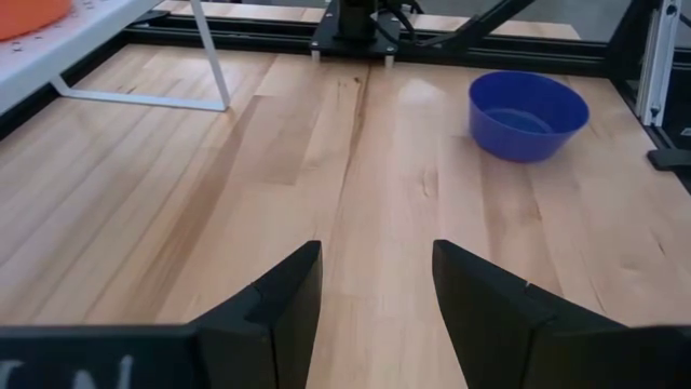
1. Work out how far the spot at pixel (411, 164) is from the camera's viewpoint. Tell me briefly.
Depth: 14.2 in.
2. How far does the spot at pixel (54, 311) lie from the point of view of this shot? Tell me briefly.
Roughly 10.0 in.
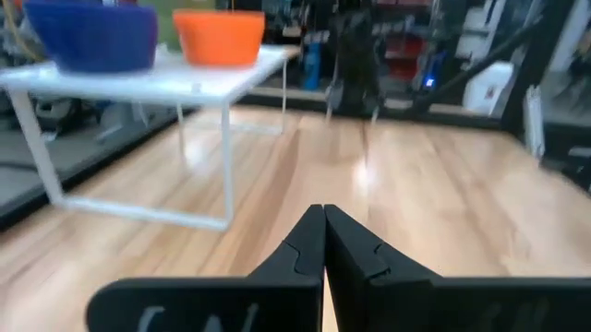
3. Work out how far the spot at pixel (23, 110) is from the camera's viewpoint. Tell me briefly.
Depth: 12.4 in.
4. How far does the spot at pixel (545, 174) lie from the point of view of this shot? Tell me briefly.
Roughly 20.0 in.
